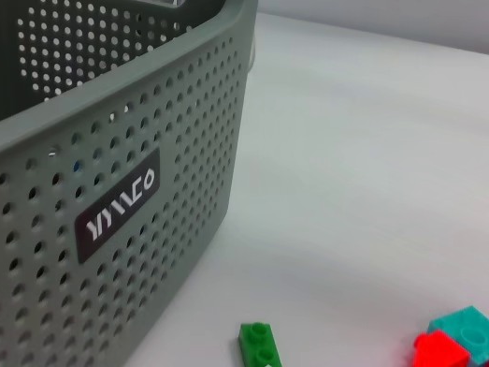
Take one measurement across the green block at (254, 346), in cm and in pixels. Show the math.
Actual size ≈ 1.7 cm
Edges: (241, 349), (274, 342)
Apparent size = √((274 − 241)² + (349 − 342)²) = 34 px
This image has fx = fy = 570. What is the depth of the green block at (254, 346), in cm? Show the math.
Distance = focal length × actual size / apparent size = 570 × 1.7 / 34 = 28.5 cm
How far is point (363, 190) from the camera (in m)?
0.441
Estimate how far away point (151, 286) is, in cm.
27.6
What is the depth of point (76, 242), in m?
0.198
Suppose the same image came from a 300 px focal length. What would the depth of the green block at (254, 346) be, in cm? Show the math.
Distance = focal length × actual size / apparent size = 300 × 1.7 / 34 = 15.0 cm
